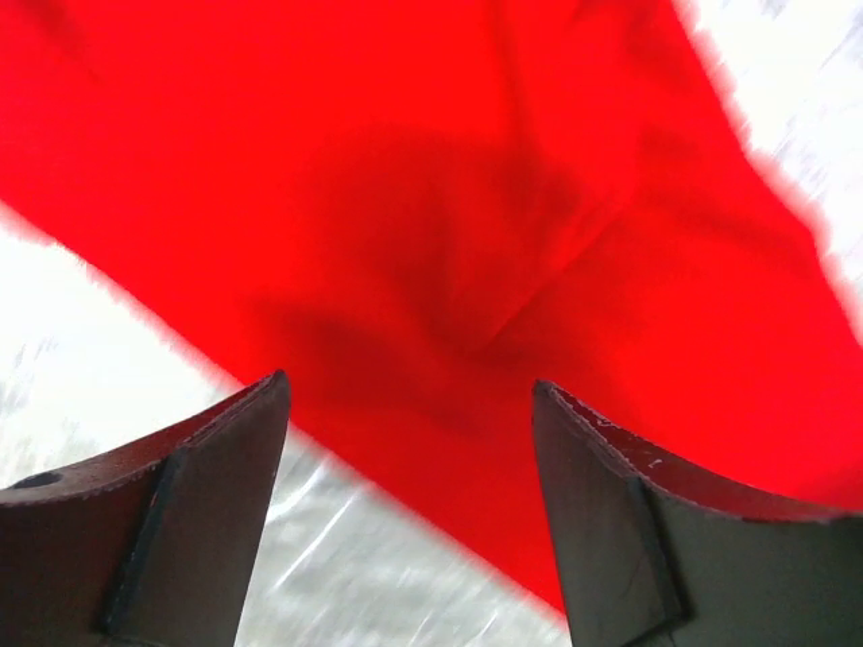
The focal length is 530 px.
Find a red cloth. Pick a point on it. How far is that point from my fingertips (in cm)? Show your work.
Where the fingertips would meet: pixel (408, 389), depth: about 14.9 cm
Red cloth: pixel (426, 208), depth: about 18.7 cm
Forward = object depth - fingertip depth = 18.7 - 14.9 = 3.8 cm
Right of the fingertips: about 0.5 cm
Down from the fingertips: about -6.0 cm
Distance = sqrt(forward^2 + right^2 + down^2) = sqrt(3.8^2 + 0.5^2 + (-6.0)^2) = 7.1 cm
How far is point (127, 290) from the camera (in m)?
0.180
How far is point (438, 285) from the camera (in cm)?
19.7
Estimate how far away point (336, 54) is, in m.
0.165
